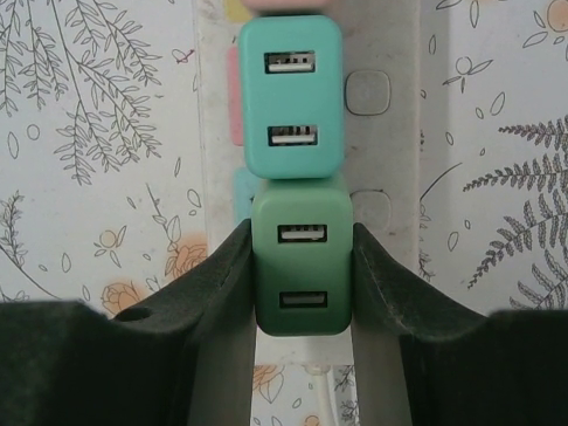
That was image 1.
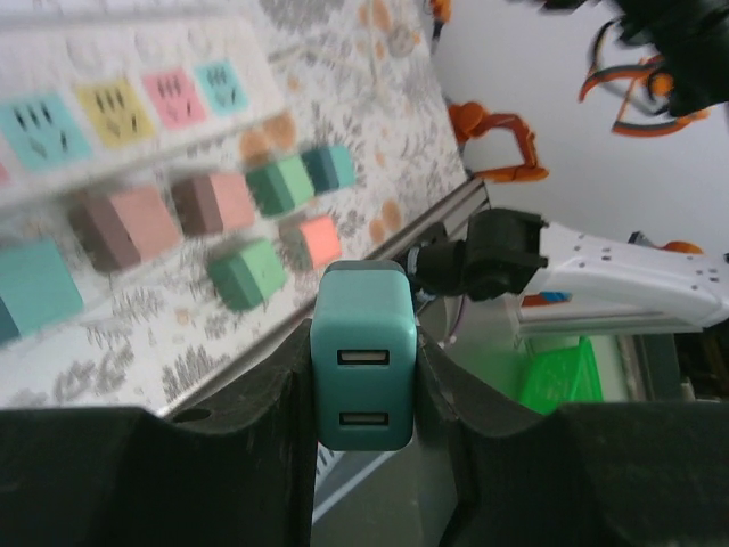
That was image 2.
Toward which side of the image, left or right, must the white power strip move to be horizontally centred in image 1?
Left
